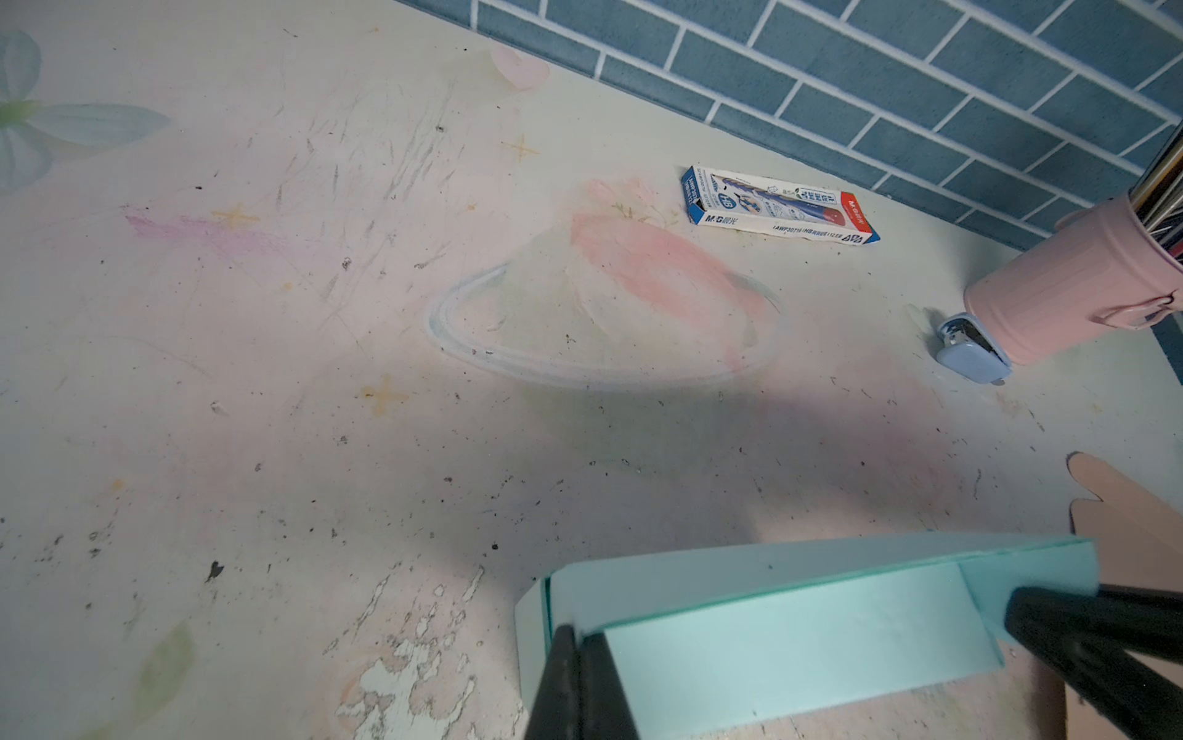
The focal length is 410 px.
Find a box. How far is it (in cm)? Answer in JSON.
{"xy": [729, 198], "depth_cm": 35.5}
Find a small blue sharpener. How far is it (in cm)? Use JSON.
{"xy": [971, 356], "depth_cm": 35.6}
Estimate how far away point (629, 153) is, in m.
0.365
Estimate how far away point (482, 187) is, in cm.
30.6
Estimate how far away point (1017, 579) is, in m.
0.129
